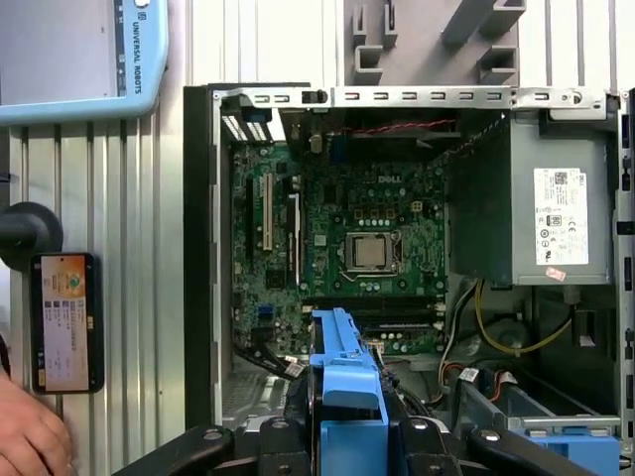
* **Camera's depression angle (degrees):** 89 degrees
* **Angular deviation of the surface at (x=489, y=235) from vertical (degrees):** 1 degree
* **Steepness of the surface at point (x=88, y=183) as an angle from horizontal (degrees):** 0 degrees
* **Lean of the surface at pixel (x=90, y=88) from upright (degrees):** 83 degrees
